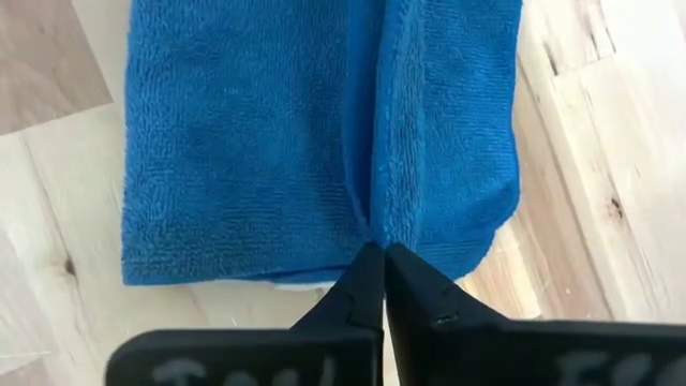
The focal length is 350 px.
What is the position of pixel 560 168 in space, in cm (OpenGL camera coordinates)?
(10.0, 1.2, -16.2)

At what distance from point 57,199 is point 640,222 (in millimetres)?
250

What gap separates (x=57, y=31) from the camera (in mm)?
121

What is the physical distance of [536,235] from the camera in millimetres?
158

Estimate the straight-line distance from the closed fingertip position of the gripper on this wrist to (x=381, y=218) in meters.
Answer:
0.01

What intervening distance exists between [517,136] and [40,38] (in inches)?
7.42

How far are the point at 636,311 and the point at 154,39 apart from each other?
0.24m

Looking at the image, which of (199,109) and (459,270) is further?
(459,270)

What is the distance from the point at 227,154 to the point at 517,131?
124 mm

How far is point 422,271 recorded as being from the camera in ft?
0.27

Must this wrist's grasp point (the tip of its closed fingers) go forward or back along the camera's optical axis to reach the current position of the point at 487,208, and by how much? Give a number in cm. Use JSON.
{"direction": "forward", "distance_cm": 3.1}

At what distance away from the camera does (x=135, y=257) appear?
0.11 meters

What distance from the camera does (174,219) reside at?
11.0 cm

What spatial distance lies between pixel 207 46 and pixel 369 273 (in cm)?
9.2

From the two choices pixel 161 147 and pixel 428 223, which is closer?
pixel 161 147

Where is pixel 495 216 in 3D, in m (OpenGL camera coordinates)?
(0.061, -0.009, -0.142)

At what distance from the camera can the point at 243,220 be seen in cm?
11.7

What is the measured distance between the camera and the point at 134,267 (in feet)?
0.35

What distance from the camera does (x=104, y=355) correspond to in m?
0.12

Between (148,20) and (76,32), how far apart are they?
3.4cm

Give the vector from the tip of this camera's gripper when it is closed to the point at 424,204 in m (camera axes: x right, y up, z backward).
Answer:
(0.019, 0.015, -0.022)

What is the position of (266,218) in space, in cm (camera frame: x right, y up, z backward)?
(-2.7, -0.8, -11.9)

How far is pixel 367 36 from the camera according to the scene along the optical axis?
0.419 feet

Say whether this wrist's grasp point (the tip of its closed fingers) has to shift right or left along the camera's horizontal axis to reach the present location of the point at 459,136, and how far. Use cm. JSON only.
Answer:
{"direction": "right", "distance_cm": 3.5}
